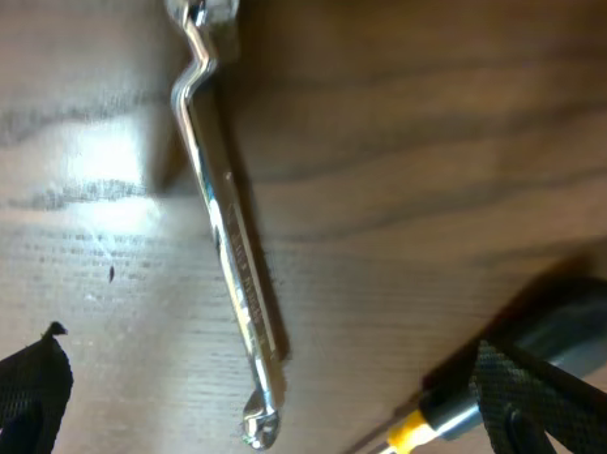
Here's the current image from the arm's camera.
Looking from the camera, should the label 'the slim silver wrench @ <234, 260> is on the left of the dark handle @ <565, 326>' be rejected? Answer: no
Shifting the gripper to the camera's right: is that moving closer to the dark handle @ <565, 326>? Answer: yes
